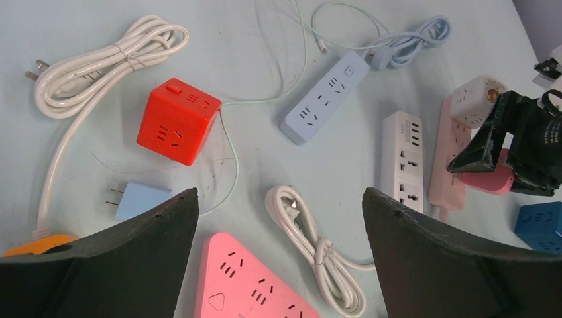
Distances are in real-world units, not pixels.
1. Give an estimate of the distance between the spot at pixel (91,288) and the spot at pixel (86,184).
approx. 27.3 centimeters
2. The spot at pixel (86,184) or the spot at pixel (304,185), which one's closer?
the spot at pixel (86,184)
3. Tell me how far into the scene the spot at pixel (146,35) sits, measured from the camera.
approx. 32.5 centimeters
4. Quick one: depth of the spot at pixel (445,273)?
approx. 7.3 centimeters
5. whats closer to the camera the spot at pixel (91,288) or the spot at pixel (18,82)
the spot at pixel (91,288)
